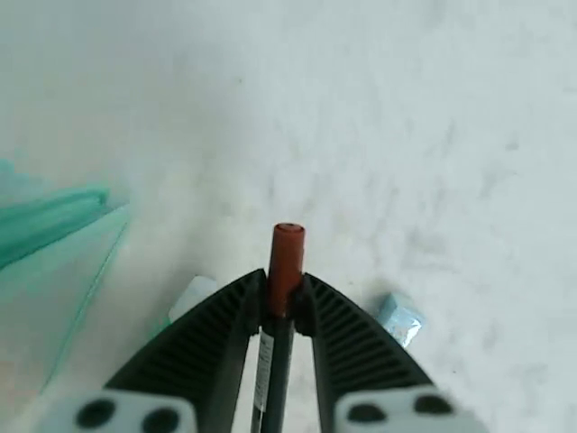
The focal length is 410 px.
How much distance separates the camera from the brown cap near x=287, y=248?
12.7cm.
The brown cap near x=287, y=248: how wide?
I'd put it at 1.0cm.
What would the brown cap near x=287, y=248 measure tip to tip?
I'd say 3.0cm.
